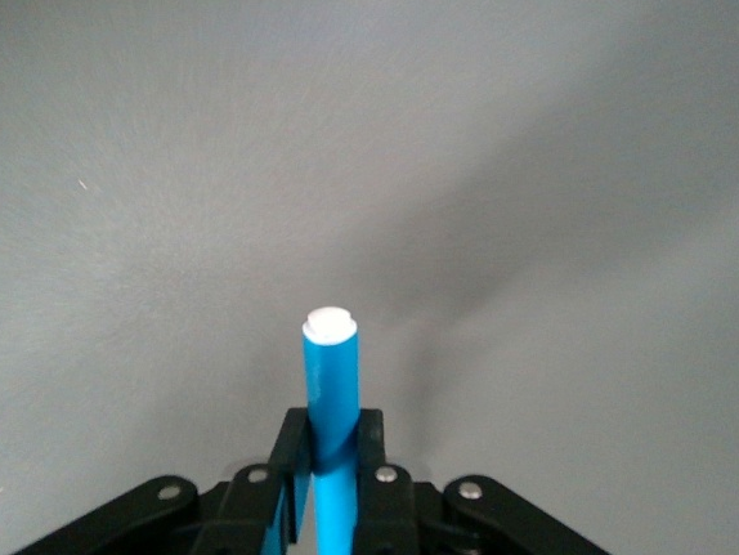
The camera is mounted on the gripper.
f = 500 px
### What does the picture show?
A black gripper holds a blue cylindrical object with a white tip in front of a plain grey surface.

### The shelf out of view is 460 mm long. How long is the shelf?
The shelf is 460 mm long.

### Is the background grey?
Yes, it's grey.

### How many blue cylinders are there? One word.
One

### What's the distance from my viewpoint to the point at (187, 71)?
19.0 cm

